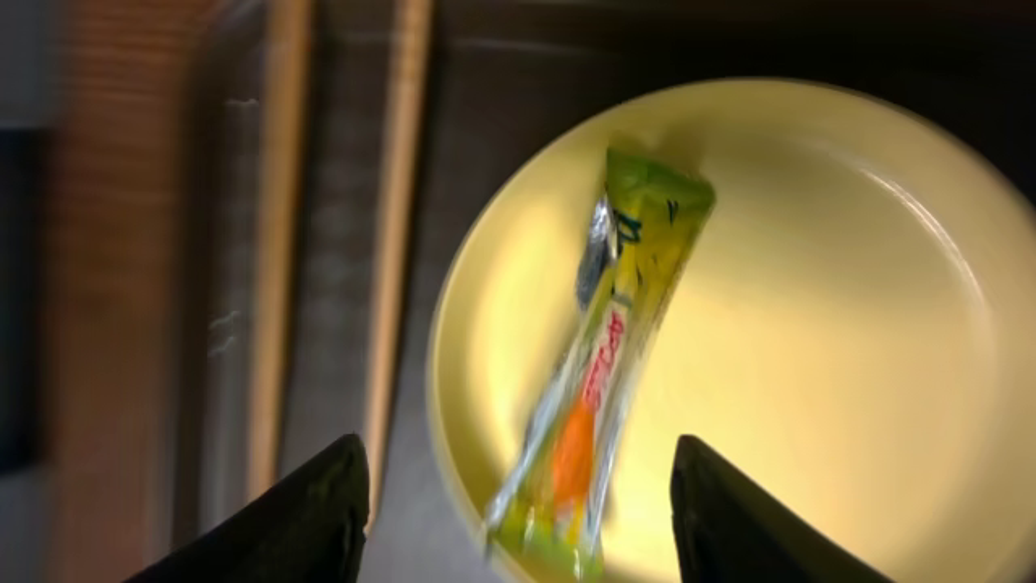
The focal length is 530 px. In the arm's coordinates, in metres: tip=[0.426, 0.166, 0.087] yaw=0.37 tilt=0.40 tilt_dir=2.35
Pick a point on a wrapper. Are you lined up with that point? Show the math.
Wrapper: pixel (653, 211)
Where the gripper would land: (553, 381)
Error right in the picture ≈ 0.030 m
Error up in the picture ≈ 0.055 m
Picture right, in the arm's axes = (cos(yaw), sin(yaw)) = (cos(0.37), sin(0.37)) = (0.932, 0.362)
Picture up, in the arm's axes = (-sin(yaw), cos(yaw)) = (-0.362, 0.932)
Move = error right × picture right + error up × picture up = 0.030 × (0.932, 0.362) + 0.055 × (-0.362, 0.932) = (0.008, 0.062) m
Target = tip + move = (0.426, 0.166) + (0.008, 0.062) = (0.434, 0.228) m
Length of the move = √(0.008² + 0.062²) = 0.063 m
Lined up (within 0.02 m)? 0.063 ≥ 0.02, so no
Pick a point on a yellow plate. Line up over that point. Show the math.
Yellow plate: pixel (844, 363)
Where the gripper would land: (553, 381)
Error right in the picture ≈ 0.092 m
Error up in the picture ≈ 0.008 m
Picture right, in the arm's axes = (cos(yaw), sin(yaw)) = (cos(0.37), sin(0.37)) = (0.932, 0.362)
Picture up, in the arm's axes = (-sin(yaw), cos(yaw)) = (-0.362, 0.932)
Move = error right × picture right + error up × picture up = 0.092 × (0.932, 0.362) + 0.008 × (-0.362, 0.932) = (0.083, 0.041) m
Target = tip + move = (0.426, 0.166) + (0.083, 0.041) = (0.509, 0.207) m
Length of the move = √(0.083² + 0.041²) = 0.093 m
Lined up before moving (within 0.02 m)? 0.093 ≥ 0.02, so no
